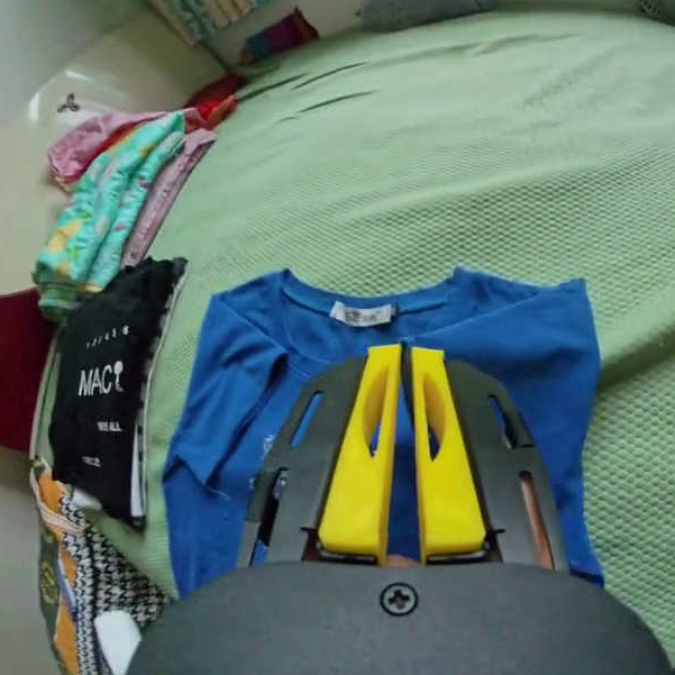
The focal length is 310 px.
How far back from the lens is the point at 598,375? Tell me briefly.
Roughly 15.0 centimetres from the viewpoint.

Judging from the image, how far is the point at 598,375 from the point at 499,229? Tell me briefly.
approx 15.6 centimetres

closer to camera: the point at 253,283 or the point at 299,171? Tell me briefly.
The point at 253,283, by the look of it.

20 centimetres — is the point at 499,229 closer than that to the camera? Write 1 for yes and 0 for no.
0

